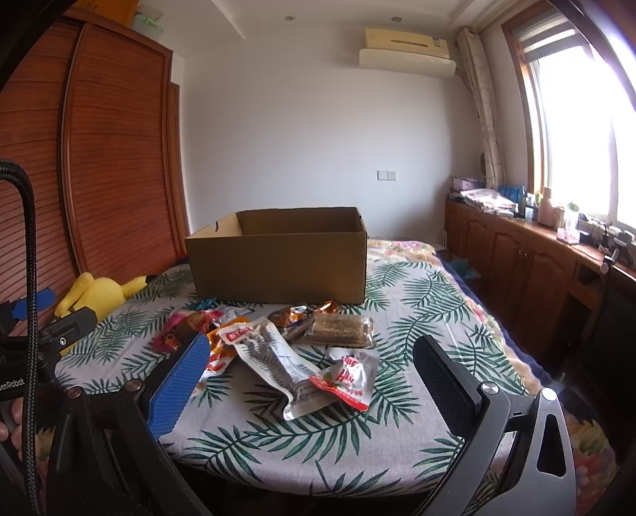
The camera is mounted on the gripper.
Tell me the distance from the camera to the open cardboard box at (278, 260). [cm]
about 37.4 cm
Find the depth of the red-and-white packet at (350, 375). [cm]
about 23.7 cm
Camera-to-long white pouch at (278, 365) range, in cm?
about 24.6 cm
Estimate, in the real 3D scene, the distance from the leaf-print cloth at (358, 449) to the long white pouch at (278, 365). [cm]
about 12.2 cm
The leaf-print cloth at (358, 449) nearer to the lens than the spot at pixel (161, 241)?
yes
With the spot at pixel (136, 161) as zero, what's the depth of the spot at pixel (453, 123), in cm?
about 83.1 cm
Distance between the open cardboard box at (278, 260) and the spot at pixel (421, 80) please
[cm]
about 232.6 cm
